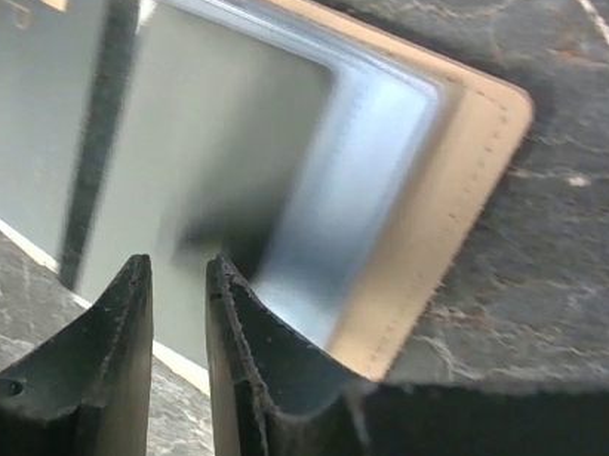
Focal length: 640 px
Question: I want to know how far the spot at (279, 199) is from the camera. Give it in cm.
Answer: Around 14.7cm.

Question: Not the pixel distance, the real one: how far is the spot at (307, 302) from the spot at (135, 70), in cm?
Answer: Just about 7.0cm.

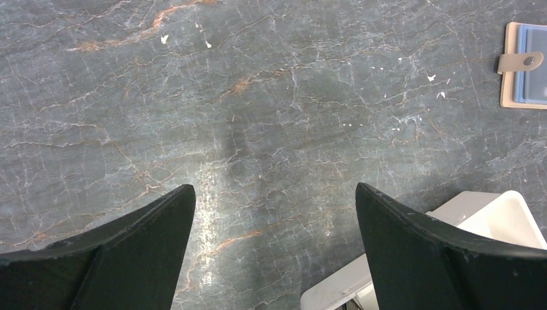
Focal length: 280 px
Question: I want to know how far the spot at (406, 196) is from the camera. Give it in cm.
Answer: Around 34.1cm.

Question: Not the pixel distance, the real one: how far is the spot at (130, 13) from the spot at (484, 245), in cm?
Answer: Just about 35.7cm.

